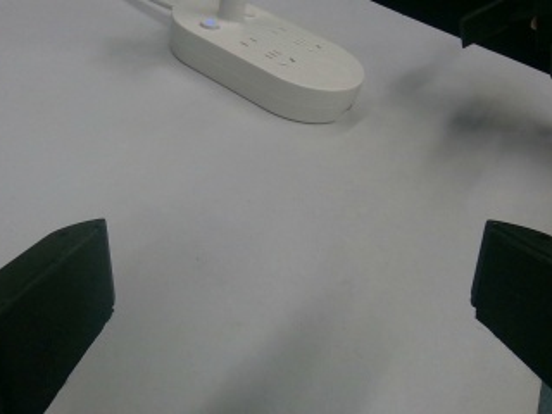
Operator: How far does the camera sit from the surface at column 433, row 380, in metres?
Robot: Roughly 0.177 metres.
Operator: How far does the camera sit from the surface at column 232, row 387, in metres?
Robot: Roughly 0.154 metres.
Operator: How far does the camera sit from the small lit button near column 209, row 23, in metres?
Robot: Roughly 0.303 metres.
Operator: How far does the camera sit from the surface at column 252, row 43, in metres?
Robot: Roughly 0.300 metres.
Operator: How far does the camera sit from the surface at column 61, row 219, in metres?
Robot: Roughly 0.187 metres.
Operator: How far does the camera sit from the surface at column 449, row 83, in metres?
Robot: Roughly 0.408 metres.
